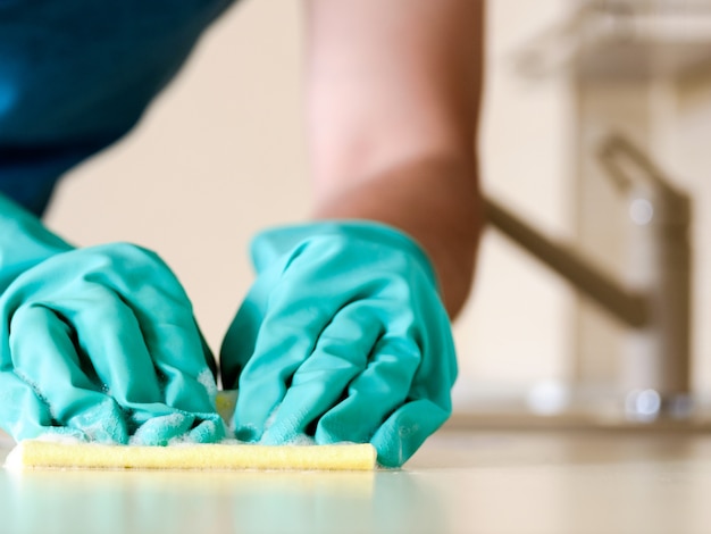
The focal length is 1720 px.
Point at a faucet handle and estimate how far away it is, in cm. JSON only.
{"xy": [638, 163], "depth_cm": 150.9}
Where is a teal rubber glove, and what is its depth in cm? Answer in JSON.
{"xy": [341, 341], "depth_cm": 77.6}
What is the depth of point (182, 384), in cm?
75.3
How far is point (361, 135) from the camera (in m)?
1.090
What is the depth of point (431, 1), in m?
1.086
